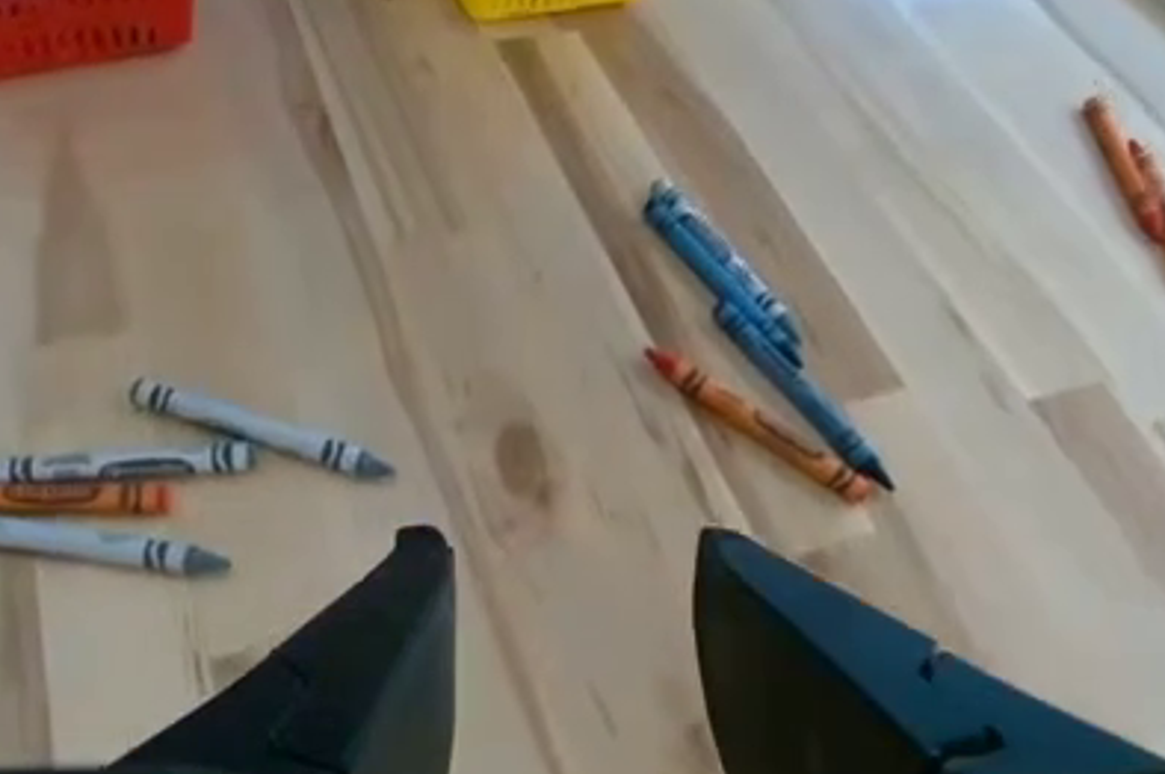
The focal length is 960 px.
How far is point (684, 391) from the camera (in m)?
0.349
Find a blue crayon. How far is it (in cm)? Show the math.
Location: (820, 409)
Edge pixels: (719, 303), (892, 489)
Apparent span = sqrt((892 - 719)**2 + (489 - 303)**2) = 254 px
True span ~ 9.2 cm
Distance from the camera = focal length * true span / apparent span = 960 * 9.2 / 254 = 34.8 cm
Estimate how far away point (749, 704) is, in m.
0.088
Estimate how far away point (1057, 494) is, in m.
0.343
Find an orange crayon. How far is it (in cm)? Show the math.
Location: (714, 400)
Edge pixels: (645, 353), (867, 495)
Apparent span = sqrt((867 - 645)**2 + (495 - 353)**2) = 264 px
True span ~ 9.1 cm
Distance from the camera = focal length * true span / apparent span = 960 * 9.1 / 264 = 33.1 cm
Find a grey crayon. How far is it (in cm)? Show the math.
Location: (164, 400)
Edge pixels: (130, 387), (392, 472)
Apparent span = sqrt((392 - 130)**2 + (472 - 387)**2) = 275 px
True span ~ 9.2 cm
Distance from the camera = focal length * true span / apparent span = 960 * 9.2 / 275 = 32.1 cm
